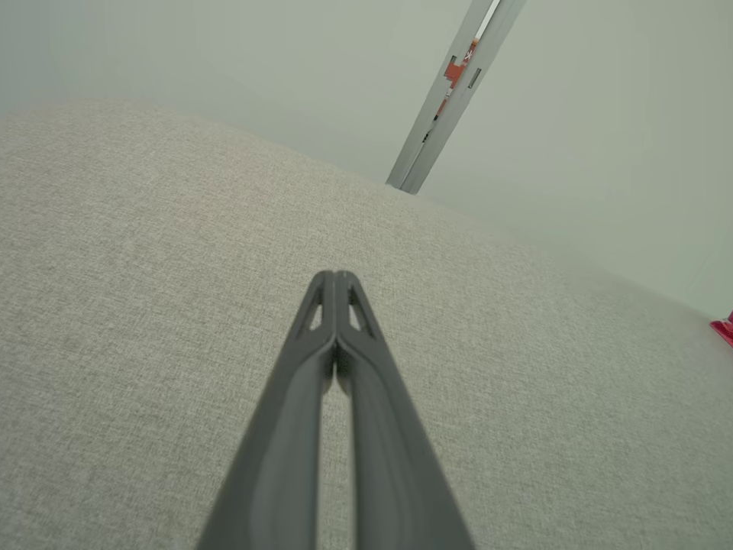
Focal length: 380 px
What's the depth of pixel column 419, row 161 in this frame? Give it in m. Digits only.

0.762

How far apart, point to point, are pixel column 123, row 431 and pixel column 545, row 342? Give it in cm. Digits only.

29.3

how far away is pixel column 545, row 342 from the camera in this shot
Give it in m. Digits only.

0.311

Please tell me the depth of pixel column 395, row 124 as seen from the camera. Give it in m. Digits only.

0.712

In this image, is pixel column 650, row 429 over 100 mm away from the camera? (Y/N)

Y

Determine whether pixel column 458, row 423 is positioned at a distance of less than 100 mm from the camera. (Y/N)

N

